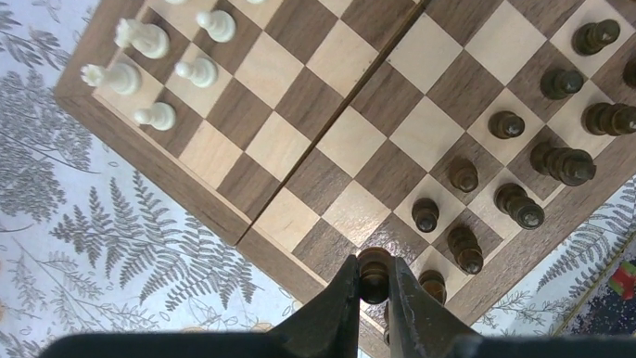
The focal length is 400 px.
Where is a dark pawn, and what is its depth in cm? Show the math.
Position in the image: (596, 34)
Edge pixels: (572, 47), (618, 24)
Size in pixels = sqrt((618 - 572)^2 + (47 - 24)^2) = 51 px
True size: about 2.5 cm
Distance from the camera = focal length * true size / size in pixels = 400 * 2.5 / 51 = 19.6 cm
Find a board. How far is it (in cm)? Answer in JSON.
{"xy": [301, 153], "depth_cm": 23.2}
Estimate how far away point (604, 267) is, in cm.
25.7
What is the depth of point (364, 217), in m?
0.238
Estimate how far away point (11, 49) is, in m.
0.261
